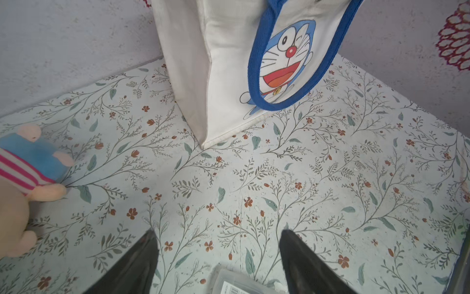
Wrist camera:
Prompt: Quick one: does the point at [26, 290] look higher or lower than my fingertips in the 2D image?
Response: Lower.

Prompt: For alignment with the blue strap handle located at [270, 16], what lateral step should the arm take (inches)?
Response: Right: 1.7 inches.

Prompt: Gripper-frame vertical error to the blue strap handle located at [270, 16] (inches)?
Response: Up: 4.7 inches.

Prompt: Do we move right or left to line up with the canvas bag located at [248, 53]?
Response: Right.

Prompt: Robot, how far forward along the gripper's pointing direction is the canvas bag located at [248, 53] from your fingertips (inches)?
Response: 6.5 inches.

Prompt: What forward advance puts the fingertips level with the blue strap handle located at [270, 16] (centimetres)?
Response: 12.9 centimetres.

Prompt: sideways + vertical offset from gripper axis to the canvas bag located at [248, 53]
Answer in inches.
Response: Right: 1.2 inches and up: 3.6 inches.

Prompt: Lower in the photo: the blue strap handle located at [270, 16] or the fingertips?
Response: The fingertips.

